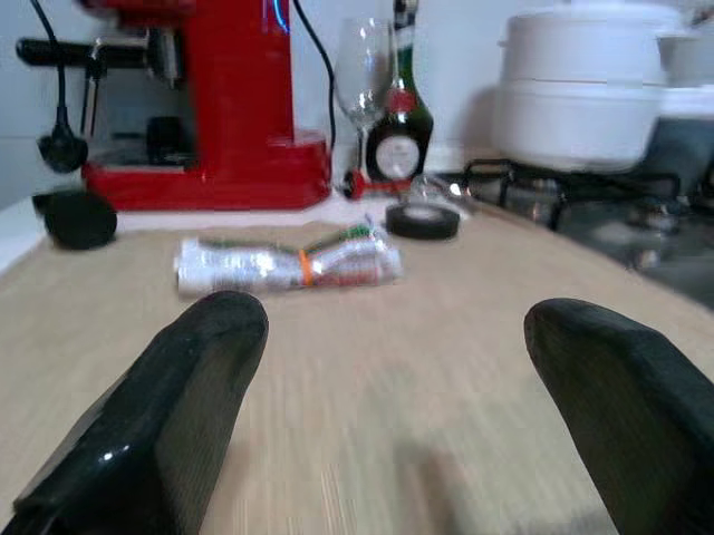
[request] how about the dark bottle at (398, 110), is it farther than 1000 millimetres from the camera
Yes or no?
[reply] no
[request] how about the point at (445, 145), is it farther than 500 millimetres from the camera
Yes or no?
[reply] yes
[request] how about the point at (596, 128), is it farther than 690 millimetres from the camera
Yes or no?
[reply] no
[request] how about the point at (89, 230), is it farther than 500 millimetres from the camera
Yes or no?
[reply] no
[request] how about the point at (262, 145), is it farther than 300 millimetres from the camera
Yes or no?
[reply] yes
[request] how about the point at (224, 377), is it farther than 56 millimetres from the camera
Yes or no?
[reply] yes
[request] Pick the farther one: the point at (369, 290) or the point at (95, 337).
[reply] point at (369, 290)
